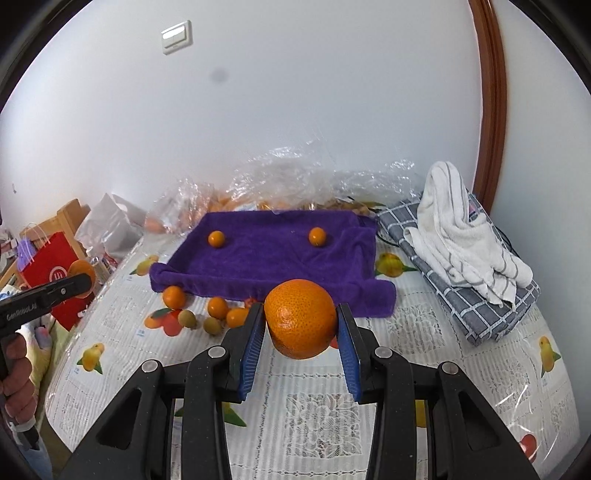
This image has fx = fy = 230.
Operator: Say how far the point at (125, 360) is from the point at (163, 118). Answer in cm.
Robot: 58 cm
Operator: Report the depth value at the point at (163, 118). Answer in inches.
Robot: 18 in
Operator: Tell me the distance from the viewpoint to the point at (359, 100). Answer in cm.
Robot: 42 cm
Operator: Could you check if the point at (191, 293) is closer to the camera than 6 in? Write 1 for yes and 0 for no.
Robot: 0
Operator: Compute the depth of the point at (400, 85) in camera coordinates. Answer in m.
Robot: 0.38 m
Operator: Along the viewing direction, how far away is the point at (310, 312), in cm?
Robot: 11 cm
